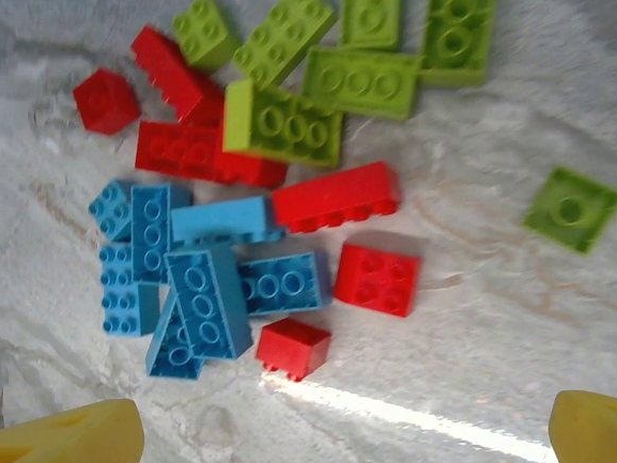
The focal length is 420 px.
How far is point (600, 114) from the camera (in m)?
0.199
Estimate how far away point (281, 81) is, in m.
0.255
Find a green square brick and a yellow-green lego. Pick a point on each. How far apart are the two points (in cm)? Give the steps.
Green square brick: pixel (205, 32), depth ≈ 25.0 cm
Yellow-green lego: pixel (279, 125), depth ≈ 20.5 cm
Difference across the image ≈ 8.8 cm
Depth difference = 25.0 − 20.5 = 4.5 cm
Distance = √(difference across the image² + depth difference²) = √(8.8² + 4.5²) = 9.9 cm
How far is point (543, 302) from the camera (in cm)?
21.1
